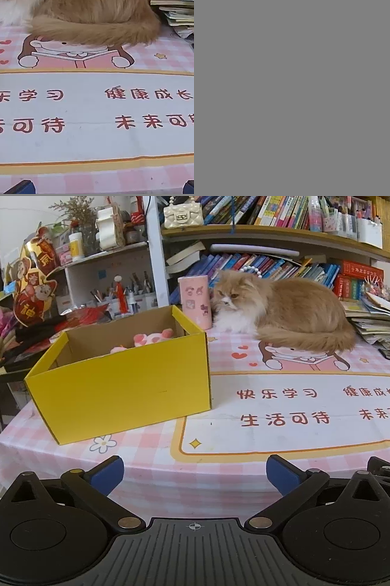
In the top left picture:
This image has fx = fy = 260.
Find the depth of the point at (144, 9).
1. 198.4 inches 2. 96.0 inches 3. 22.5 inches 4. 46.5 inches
3. 22.5 inches
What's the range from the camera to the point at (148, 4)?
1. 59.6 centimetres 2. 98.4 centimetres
1. 59.6 centimetres
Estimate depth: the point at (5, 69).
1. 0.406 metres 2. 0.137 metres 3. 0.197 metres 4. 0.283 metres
1. 0.406 metres
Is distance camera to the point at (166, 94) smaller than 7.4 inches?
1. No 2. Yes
1. No
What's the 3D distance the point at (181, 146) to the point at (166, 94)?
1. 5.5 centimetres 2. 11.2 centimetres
2. 11.2 centimetres
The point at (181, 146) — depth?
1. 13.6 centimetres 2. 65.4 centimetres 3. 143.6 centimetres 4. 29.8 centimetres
4. 29.8 centimetres
